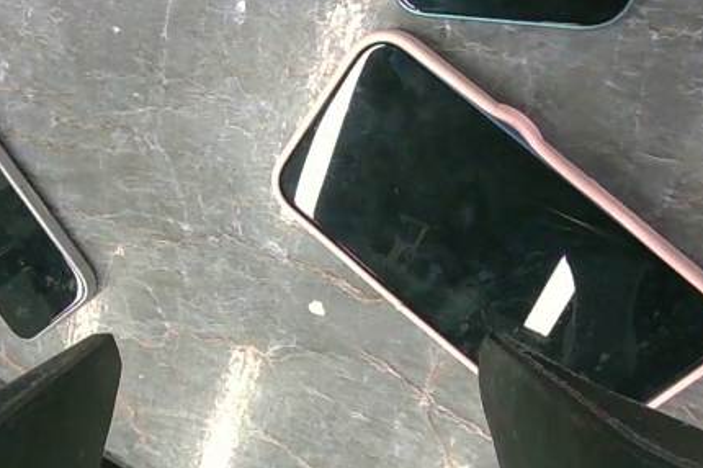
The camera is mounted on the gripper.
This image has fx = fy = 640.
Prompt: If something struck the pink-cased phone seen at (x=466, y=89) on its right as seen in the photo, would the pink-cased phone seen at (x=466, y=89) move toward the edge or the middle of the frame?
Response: the middle

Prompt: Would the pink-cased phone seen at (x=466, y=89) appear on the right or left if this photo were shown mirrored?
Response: left

